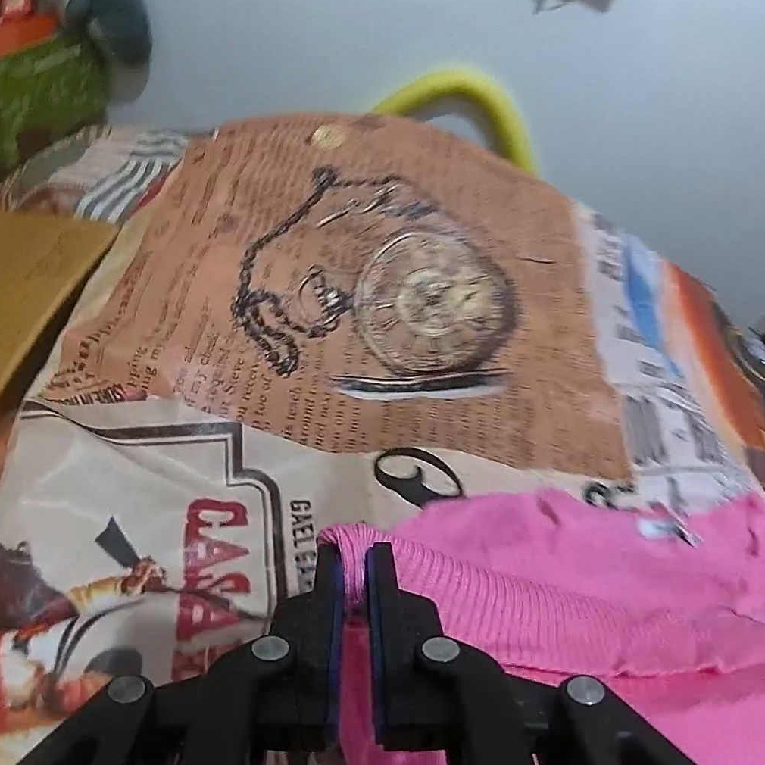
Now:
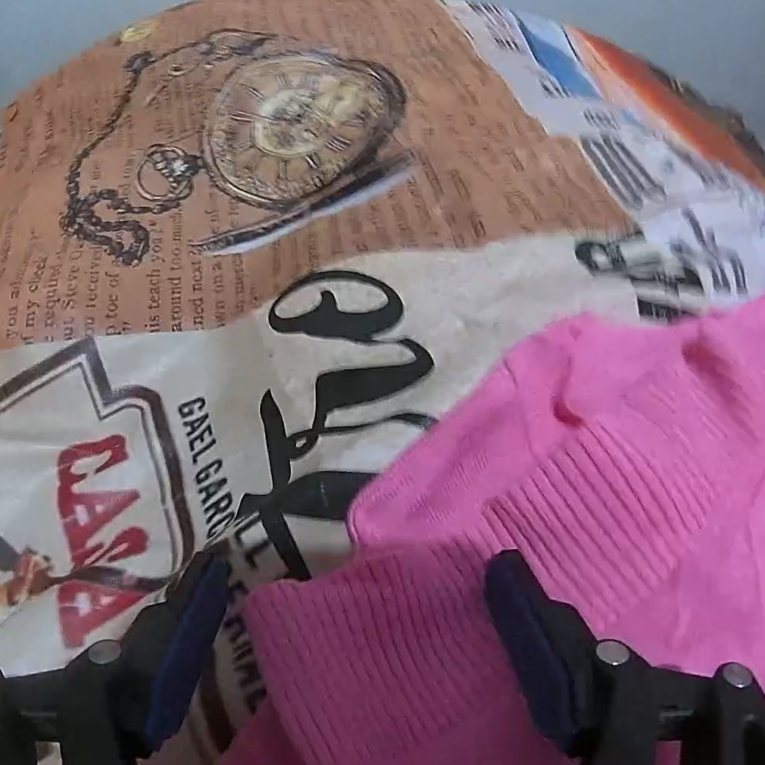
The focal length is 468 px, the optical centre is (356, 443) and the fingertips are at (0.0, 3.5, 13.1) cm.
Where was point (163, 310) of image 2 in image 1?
[296, 424]
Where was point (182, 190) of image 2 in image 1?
[330, 322]
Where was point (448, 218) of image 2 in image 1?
[512, 438]
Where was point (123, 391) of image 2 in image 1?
[251, 472]
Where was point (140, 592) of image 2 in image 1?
[240, 619]
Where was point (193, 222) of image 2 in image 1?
[332, 356]
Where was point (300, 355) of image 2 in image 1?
[391, 507]
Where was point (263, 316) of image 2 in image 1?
[369, 462]
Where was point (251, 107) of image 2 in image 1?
[402, 273]
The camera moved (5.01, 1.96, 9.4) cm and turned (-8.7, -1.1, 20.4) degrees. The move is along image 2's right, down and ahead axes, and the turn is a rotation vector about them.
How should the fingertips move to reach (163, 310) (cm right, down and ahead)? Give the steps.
In image 1: (296, 424)
Lens distortion: too large to triangulate
Depth ~ 21.1 cm
Right of the camera ~ -9.5 cm
Down from the camera ~ -6.6 cm
From the fingertips = (right, down, depth) - fingertips = (-9.5, -6.6, 21.1) - (0.0, 3.5, 13.1) = (-9.5, -10.1, 8.0) cm
Between the fingers? no
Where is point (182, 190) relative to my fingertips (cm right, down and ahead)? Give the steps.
In image 1: (330, 322)
Lens distortion: too large to triangulate
Depth ~ 23.1 cm
Right of the camera ~ -10.1 cm
Down from the camera ~ -14.8 cm
From the fingertips = (right, down, depth) - fingertips = (-10.1, -14.8, 23.1) - (0.0, 3.5, 13.1) = (-10.1, -18.3, 10.0) cm
Between the fingers? no
